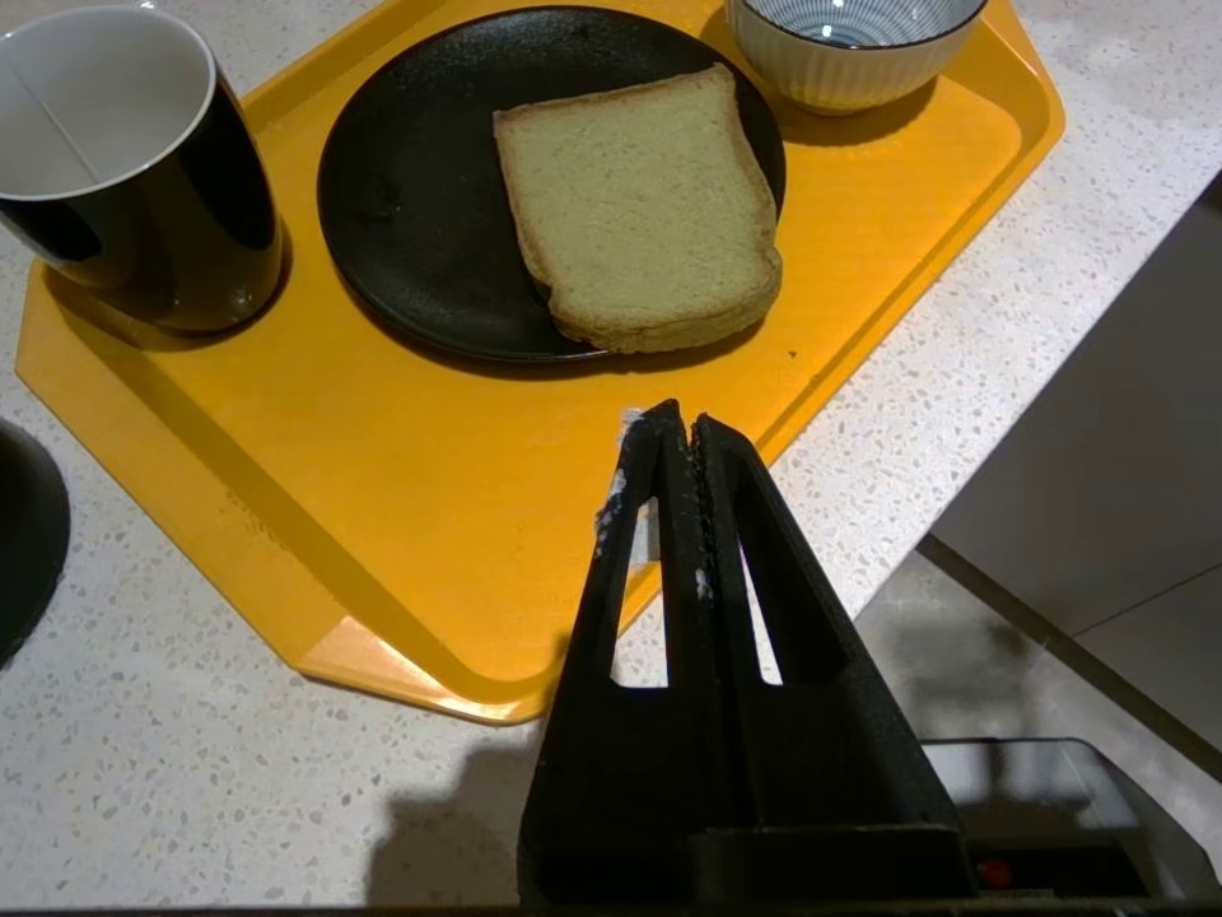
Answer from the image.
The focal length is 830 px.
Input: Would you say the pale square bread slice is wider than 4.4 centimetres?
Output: Yes
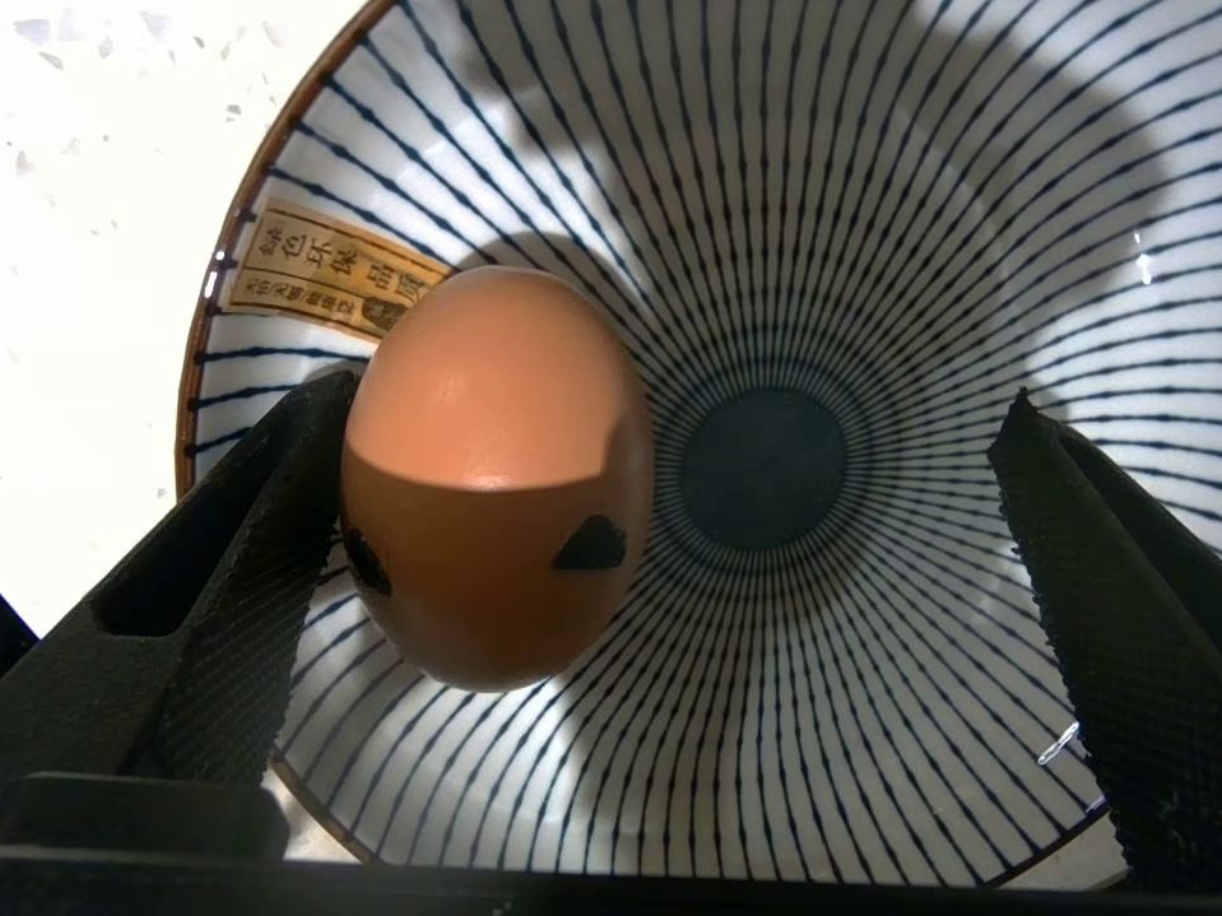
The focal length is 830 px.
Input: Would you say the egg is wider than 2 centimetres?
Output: Yes
